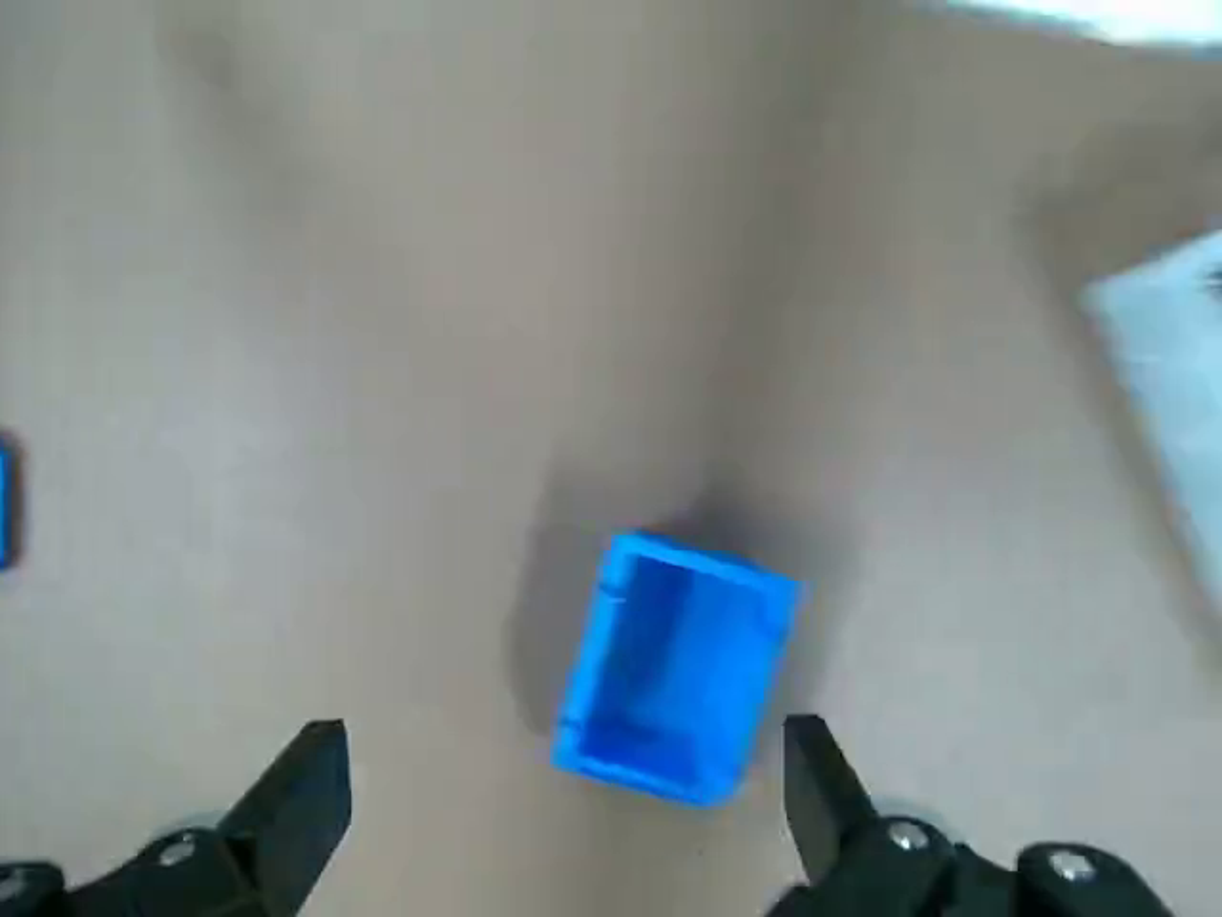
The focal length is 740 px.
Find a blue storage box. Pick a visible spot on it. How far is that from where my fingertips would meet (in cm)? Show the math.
Where the fingertips would meet: at (572, 721), depth ≈ 15.6 cm
Blue storage box: at (673, 677), depth ≈ 52.6 cm
Forward = object depth − fingertip depth = 52.6 − 15.6 = 37.0 cm
Right of the fingertips ≈ 5.1 cm
Down from the fingertips ≈ 9.9 cm
Total distance = √(forward² + right² + down²) = √(37.0² + 5.1² + 9.9²) = 38.6 cm
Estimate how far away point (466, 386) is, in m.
0.513
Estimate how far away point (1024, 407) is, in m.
0.503
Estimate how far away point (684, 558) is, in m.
0.447
